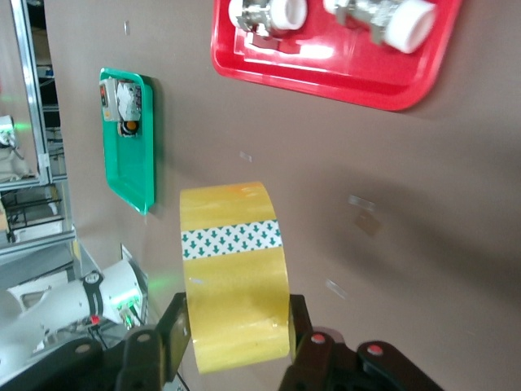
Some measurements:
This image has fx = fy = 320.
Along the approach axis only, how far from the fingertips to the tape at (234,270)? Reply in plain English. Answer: To be level with the tape at (234,270), the gripper must still advance 1.3cm.
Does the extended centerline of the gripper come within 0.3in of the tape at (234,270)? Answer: No.
